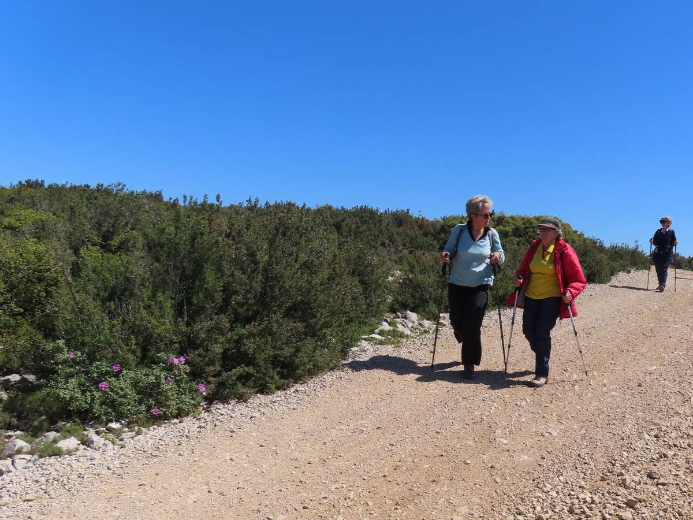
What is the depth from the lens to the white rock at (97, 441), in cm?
450.8
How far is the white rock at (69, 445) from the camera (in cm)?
443.8
